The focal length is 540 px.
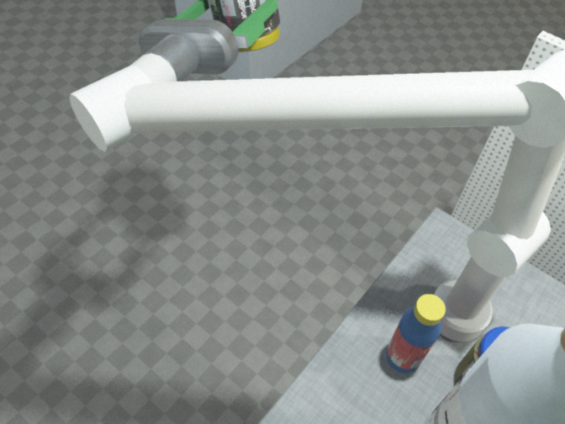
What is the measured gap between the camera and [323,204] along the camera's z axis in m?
1.731

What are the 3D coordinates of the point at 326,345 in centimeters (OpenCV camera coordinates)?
(5.6, 16.8, 67.3)

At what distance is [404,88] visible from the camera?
1.411 ft

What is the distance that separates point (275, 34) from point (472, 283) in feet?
1.324

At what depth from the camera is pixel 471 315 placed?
65.3 centimetres

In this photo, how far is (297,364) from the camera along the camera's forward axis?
1.414m

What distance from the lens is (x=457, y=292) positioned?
0.637 meters

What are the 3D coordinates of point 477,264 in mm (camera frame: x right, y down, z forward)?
(208, 56, 562)

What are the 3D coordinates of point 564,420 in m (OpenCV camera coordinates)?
(0.207, 0.153, 0.386)

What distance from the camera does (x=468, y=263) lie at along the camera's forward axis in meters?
0.604

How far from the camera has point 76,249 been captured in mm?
1604

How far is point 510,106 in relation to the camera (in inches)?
16.29

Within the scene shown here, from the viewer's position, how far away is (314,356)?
0.665m

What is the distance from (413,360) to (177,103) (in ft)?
1.282

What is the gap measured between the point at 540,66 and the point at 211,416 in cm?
116.5

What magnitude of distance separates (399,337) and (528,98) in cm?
30.6

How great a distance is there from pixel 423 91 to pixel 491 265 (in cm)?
21.9

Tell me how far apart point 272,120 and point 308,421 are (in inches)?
14.11
